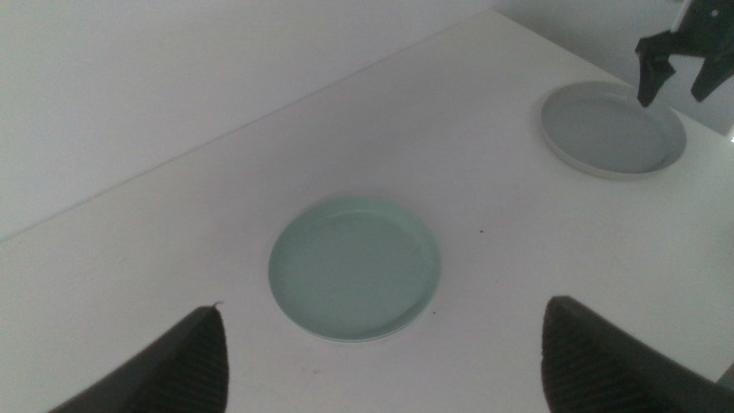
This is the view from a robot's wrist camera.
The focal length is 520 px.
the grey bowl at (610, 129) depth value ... 27.4 inches
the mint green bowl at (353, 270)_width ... 7.3 inches
